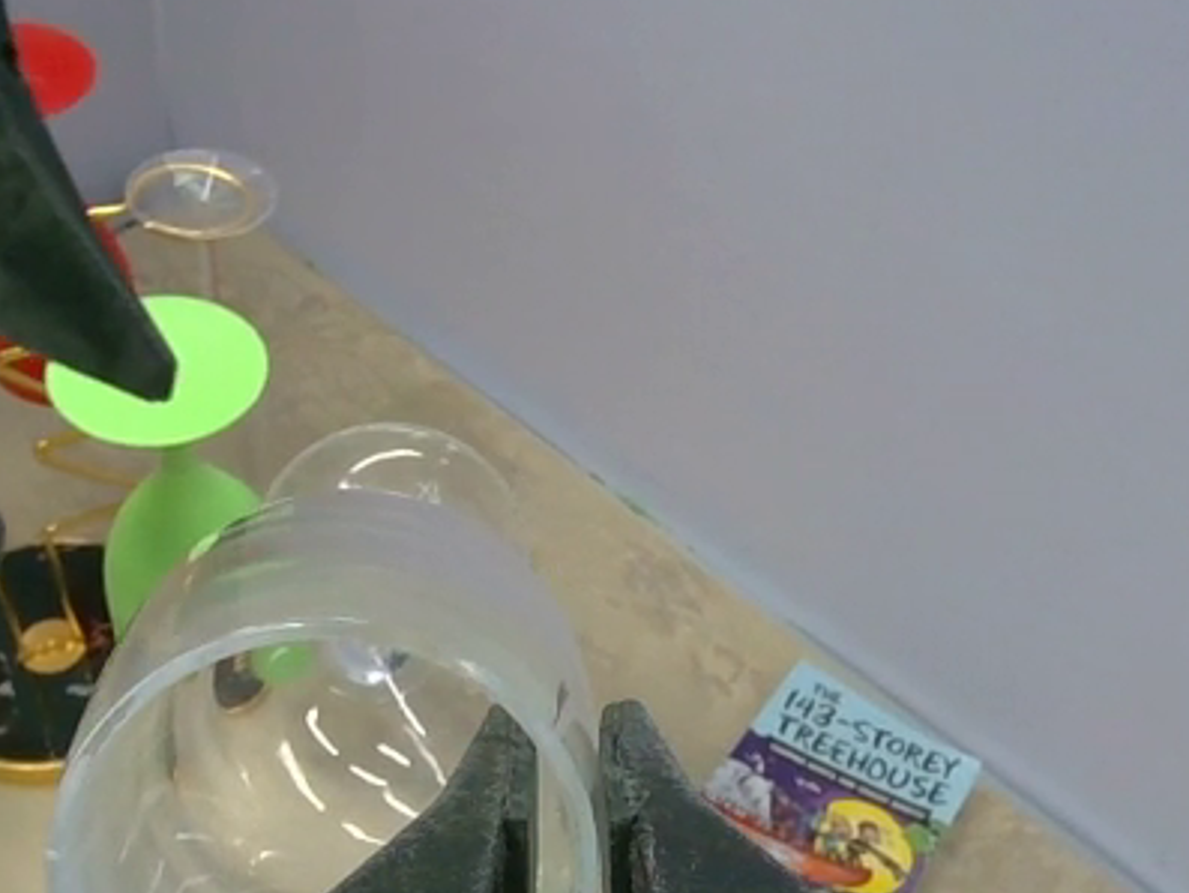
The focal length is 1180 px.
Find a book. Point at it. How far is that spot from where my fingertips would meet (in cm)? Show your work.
Where the fingertips would meet: pixel (567, 716), depth ≈ 15.0 cm
Book: pixel (834, 783), depth ≈ 70.6 cm
Forward = object depth - fingertip depth = 70.6 - 15.0 = 55.6 cm
Right of the fingertips ≈ 15.5 cm
Down from the fingertips ≈ 9.9 cm
Total distance = √(forward² + right² + down²) = √(55.6² + 15.5² + 9.9²) = 58.6 cm
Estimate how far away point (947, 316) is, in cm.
61.8
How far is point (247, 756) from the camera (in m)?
0.181
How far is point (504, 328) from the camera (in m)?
0.841
